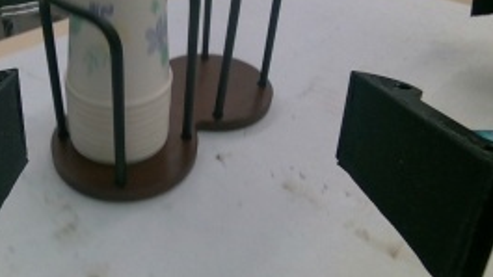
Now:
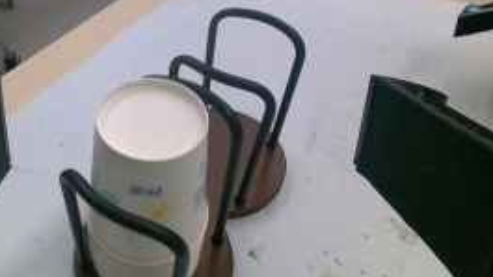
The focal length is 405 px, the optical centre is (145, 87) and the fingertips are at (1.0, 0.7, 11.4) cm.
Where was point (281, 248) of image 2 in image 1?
[249, 158]
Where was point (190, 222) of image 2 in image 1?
[143, 64]
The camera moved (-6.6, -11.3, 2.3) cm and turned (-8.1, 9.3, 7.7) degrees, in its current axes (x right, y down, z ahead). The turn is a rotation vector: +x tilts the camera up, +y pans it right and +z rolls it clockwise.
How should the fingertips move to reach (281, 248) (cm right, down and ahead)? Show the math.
Same point in image 1: (249, 158)
Lens distortion: small
Without the rotation = (249, 158) rotated by (8.1, -9.3, -7.7) degrees = (185, 89)
Parallax in y = 89 - 248 = -159 px
Pixels from centre = 89 - 87 = 2 px
Depth = (focal length * move down - pixels from centre * move ahead) / parallax = (405 * (-11.3) - 2 * 2.3) / (-159) = (-4576.5 - 4.6) / (-159) = -4581.1 / (-159) = 28.8 cm
Right of the camera = (x - centre x) * depth / focal length = (281 - 145) * 28.8 / 405 = 9.7 cm
Down from the camera = (y - centre y) * depth / focal length = (248 - 87) * 28.8 / 405 = 11.4 cm
From the fingertips = (right, down, depth) - fingertips = (9.7, 11.4, 28.8) - (1.0, 0.7, 11.4) = (8.7, 10.7, 17.4) cm
If I closed now, would that point be between the fingertips? no
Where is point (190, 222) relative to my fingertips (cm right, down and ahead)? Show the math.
Same point in image 1: (143, 64)
Lens distortion: small
Without the rotation = (143, 64) rotated by (8.1, -9.3, -7.7) degrees = (69, 10)
Parallax in y = 10 - 222 = -212 px
Pixels from centre = 10 - 87 = -77 px
Depth = (focal length * move down - pixels from centre * move ahead) / parallax = (405 * (-11.3) - (-77) * 2.3) / (-212) = (-4576.5 - (-177.1)) / (-212) = -4399.4 / (-212) = 20.8 cm
Right of the camera = (x - centre x) * depth / focal length = (190 - 145) * 20.8 / 405 = 2.3 cm
Down from the camera = (y - centre y) * depth / focal length = (222 - 87) * 20.8 / 405 = 6.9 cm
From the fingertips = (right, down, depth) - fingertips = (2.3, 6.9, 20.8) - (1.0, 0.7, 11.4) = (1.3, 6.2, 9.4) cm
If I closed now, would that point be between the fingertips? no
